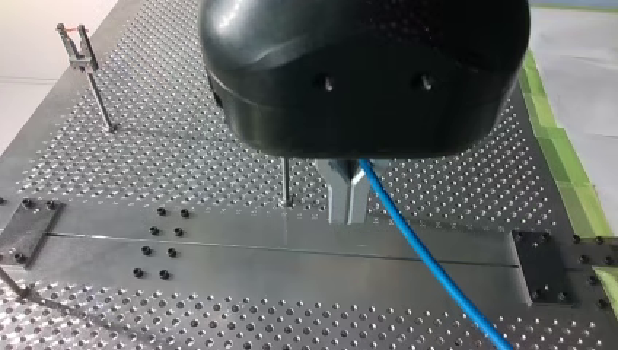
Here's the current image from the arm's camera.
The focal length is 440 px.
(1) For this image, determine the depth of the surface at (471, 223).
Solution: 57.4 centimetres
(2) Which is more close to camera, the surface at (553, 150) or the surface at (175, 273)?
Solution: the surface at (175, 273)
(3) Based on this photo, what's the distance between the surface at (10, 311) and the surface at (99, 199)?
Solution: 16.7 centimetres
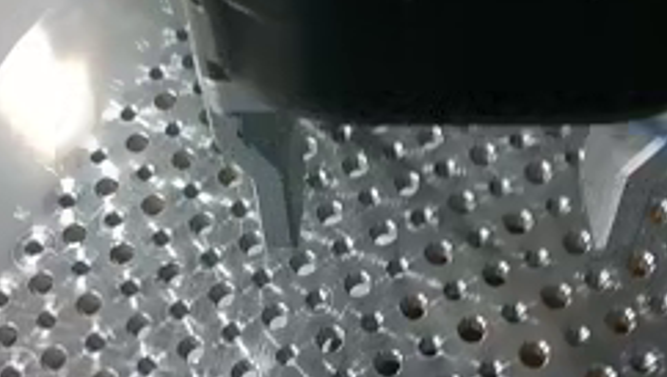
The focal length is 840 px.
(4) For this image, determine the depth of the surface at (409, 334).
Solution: 26.2 centimetres
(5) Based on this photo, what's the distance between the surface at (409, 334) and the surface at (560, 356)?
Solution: 4.6 centimetres
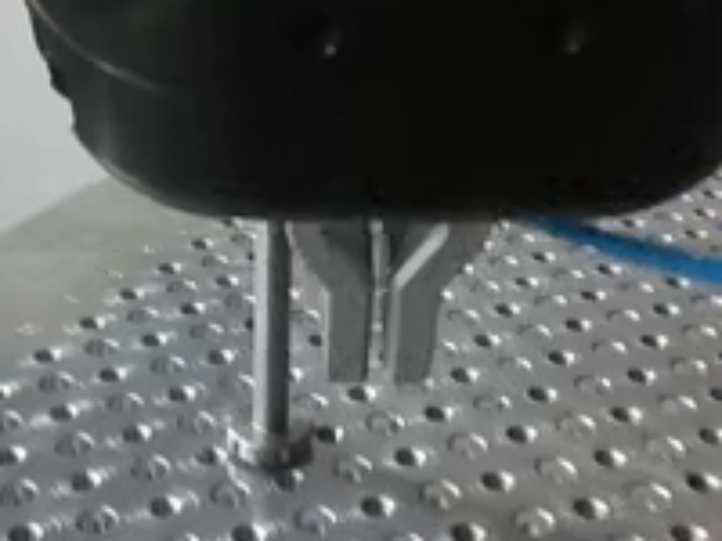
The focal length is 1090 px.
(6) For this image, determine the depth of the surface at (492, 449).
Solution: 25.4 centimetres
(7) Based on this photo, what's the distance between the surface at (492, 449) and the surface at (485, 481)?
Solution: 1.1 centimetres
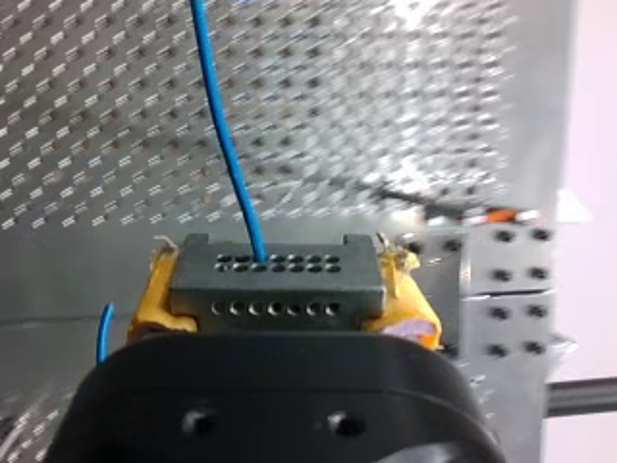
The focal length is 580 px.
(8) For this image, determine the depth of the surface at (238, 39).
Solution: 39.8 centimetres
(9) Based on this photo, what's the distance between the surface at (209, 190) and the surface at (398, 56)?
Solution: 16.4 centimetres
